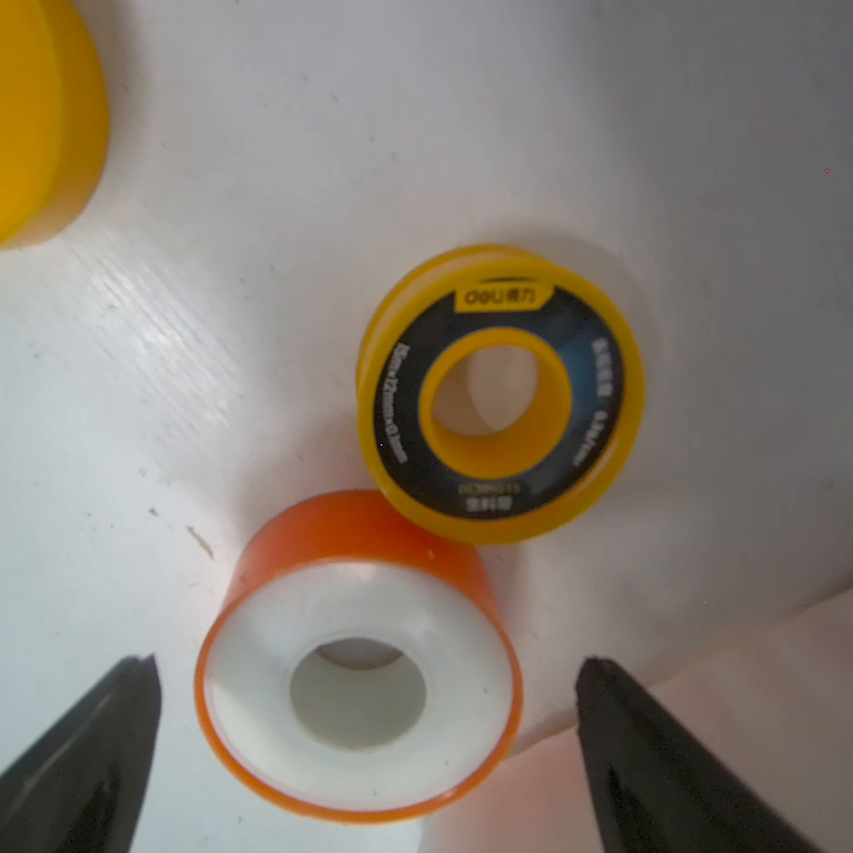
How far forward along the gripper's pointing direction does the orange-rimmed roll located at (364, 587) sit relative to the gripper's fingertips in cm? Number only.
1.2

quick one: wrist camera frame, up or down for the fingers to point at the orange-rimmed roll located at (364, 587)
up

In which direction and by how much should the end effector translate sideways to align with the orange-rimmed roll located at (364, 587) in cm? Number only. Count right as positive.
0.1

